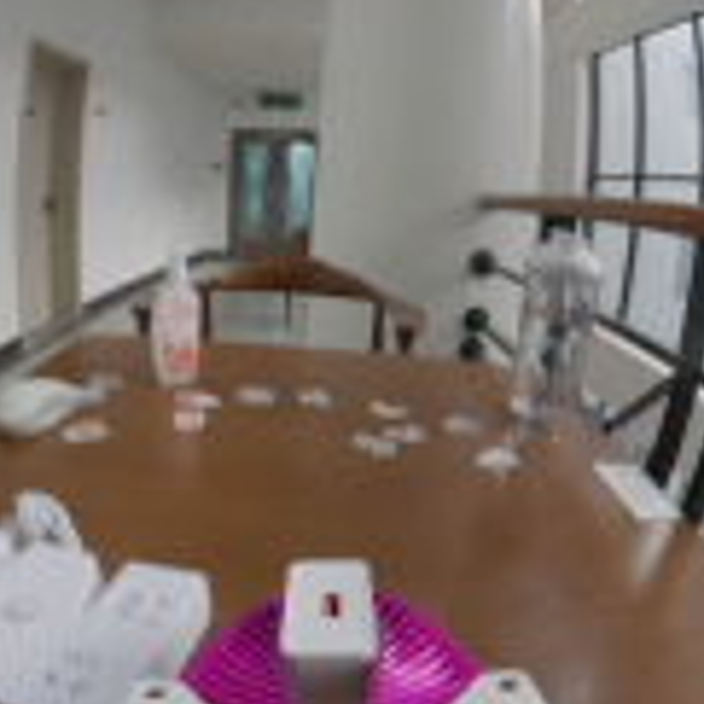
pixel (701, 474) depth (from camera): 0.502 metres
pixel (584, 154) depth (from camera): 5.847 metres
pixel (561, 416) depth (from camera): 0.520 metres
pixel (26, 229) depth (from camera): 2.936 metres
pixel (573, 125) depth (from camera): 5.838 metres
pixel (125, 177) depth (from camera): 4.228 metres
